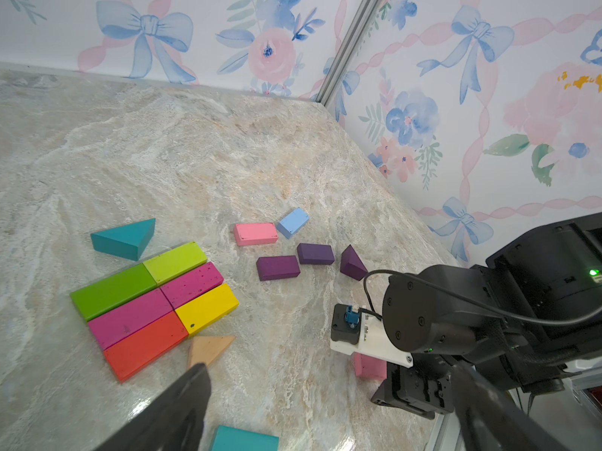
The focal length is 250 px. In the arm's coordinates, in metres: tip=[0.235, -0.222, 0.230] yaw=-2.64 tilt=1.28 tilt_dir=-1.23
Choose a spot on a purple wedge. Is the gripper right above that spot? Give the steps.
Purple wedge: pixel (352, 263)
Where the gripper would land: (219, 441)
Error right in the picture ≈ 0.146 m
Error up in the picture ≈ 0.229 m
Picture right, in the arm's axes = (cos(yaw), sin(yaw)) = (cos(-2.64), sin(-2.64)) = (-0.877, -0.481)
Picture up, in the arm's axes = (-sin(yaw), cos(yaw)) = (0.481, -0.877)
Move = error right × picture right + error up × picture up = 0.146 × (-0.877, -0.481) + 0.229 × (0.481, -0.877) = (-0.018, -0.271) m
Target = tip + move = (0.235, -0.222) + (-0.018, -0.271) = (0.217, -0.493) m
Distance to move = √((-0.018)² + (-0.271)²) = 0.272 m
Lined up (within 0.02 m)? 0.272 ≥ 0.02, so no
